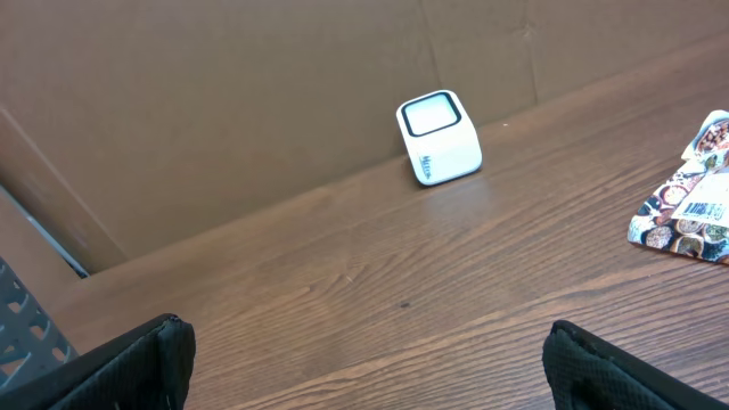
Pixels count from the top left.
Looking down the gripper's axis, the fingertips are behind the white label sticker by 0.177 m.
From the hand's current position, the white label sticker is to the right.
